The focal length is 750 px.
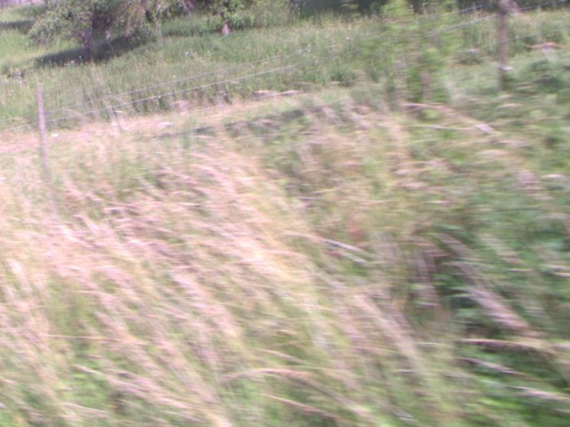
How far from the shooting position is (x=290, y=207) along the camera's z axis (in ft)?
16.5

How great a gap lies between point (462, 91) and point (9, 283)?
372cm

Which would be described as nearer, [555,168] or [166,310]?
[166,310]

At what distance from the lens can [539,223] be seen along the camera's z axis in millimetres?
3921

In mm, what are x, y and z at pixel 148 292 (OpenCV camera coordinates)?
(-741, 415, 4034)

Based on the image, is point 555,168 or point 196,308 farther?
point 555,168

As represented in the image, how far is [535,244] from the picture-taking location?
4.04m

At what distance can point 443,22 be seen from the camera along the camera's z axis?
5.95m

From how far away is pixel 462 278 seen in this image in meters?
4.00

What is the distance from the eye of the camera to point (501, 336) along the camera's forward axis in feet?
12.3

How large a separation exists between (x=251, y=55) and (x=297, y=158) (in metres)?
23.8

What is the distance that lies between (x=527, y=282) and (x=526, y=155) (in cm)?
157

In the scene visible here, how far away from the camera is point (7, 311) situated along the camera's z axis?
12.9 feet

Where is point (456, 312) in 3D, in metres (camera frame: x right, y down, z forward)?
(0.82, 0.47, 4.04)

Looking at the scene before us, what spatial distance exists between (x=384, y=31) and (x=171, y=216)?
228cm

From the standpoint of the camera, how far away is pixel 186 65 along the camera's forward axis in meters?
30.1

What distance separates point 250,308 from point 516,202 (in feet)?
4.75

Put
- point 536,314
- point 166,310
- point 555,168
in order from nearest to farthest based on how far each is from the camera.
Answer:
point 536,314 < point 166,310 < point 555,168

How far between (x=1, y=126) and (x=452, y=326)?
29735mm

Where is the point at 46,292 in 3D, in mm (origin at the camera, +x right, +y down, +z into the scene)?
(-1263, 408, 3818)

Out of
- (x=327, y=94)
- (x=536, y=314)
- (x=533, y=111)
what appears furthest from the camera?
(x=327, y=94)

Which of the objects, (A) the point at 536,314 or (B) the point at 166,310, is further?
(B) the point at 166,310

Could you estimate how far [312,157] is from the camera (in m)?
5.88
